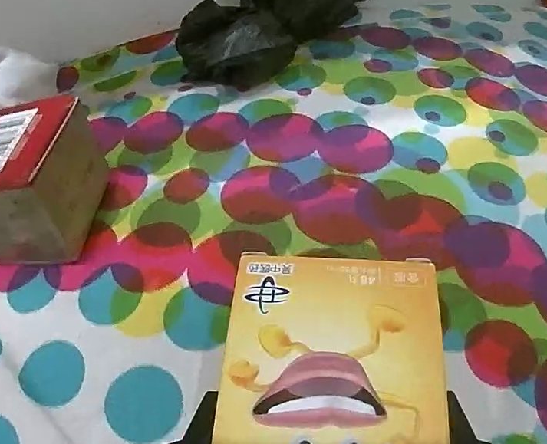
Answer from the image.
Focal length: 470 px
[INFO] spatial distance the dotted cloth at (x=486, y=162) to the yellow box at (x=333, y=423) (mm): 135
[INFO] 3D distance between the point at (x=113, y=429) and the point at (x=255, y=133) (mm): 132
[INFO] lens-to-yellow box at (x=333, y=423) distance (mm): 90
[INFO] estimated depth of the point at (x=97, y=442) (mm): 121
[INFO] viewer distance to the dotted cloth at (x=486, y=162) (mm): 180
